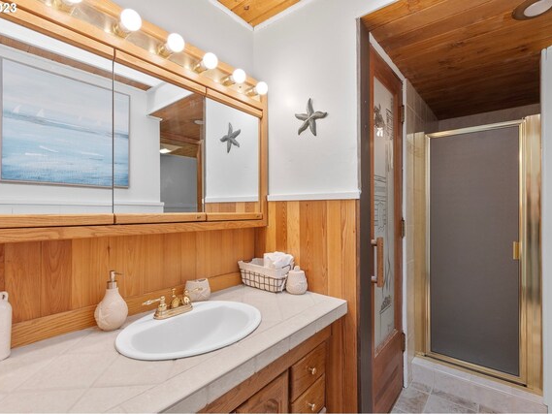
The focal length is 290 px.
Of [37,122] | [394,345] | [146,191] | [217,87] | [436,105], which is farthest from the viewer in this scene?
[436,105]

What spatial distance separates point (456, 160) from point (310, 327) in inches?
65.4

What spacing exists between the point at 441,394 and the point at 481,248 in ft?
3.23

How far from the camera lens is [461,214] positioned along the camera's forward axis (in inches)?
77.5

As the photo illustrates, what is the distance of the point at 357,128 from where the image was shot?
132 centimetres

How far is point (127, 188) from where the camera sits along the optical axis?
3.66 ft

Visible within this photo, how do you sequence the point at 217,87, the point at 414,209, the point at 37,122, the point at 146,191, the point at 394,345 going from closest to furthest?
the point at 37,122, the point at 146,191, the point at 217,87, the point at 394,345, the point at 414,209

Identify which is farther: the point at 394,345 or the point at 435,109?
the point at 435,109

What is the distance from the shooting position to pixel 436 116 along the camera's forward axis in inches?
109

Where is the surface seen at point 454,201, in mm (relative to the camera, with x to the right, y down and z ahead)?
(1272, -41, 2001)

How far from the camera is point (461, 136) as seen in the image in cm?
197

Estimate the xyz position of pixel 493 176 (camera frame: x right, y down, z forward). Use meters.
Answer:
(1.43, -0.20, 1.84)

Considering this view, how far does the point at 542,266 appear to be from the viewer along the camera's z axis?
156 cm

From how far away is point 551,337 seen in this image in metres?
1.53

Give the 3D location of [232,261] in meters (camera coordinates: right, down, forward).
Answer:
(-0.24, 0.31, 1.61)

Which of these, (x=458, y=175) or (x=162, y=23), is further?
(x=458, y=175)

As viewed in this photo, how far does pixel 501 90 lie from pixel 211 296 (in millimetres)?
2555

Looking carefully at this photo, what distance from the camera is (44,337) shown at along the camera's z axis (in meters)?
0.98

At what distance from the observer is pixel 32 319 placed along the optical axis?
0.96 m

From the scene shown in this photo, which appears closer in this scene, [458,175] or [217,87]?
[217,87]

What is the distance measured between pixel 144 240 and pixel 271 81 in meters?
1.10

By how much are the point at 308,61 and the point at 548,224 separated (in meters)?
1.59

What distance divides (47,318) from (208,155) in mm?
883
